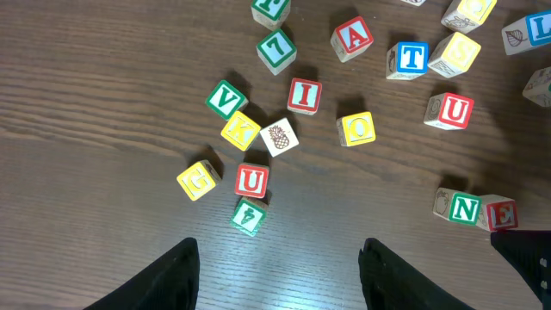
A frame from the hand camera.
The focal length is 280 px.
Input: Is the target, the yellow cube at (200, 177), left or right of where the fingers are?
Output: left
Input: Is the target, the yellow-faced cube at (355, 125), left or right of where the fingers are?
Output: right
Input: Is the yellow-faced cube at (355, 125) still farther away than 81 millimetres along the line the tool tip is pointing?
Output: yes
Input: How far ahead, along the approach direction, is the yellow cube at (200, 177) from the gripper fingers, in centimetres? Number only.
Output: 17.2
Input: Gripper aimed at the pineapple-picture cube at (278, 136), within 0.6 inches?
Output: no
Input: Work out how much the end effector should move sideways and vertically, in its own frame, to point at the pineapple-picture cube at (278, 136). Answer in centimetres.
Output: 0.1 to the right, 3.4 down
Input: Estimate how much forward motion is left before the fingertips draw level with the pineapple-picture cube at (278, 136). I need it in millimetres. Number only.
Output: 187
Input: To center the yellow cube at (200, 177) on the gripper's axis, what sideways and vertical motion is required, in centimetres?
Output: 7.7 to the left, 7.2 down
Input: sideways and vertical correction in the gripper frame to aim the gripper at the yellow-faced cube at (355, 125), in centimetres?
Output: 7.7 to the right, 2.3 down
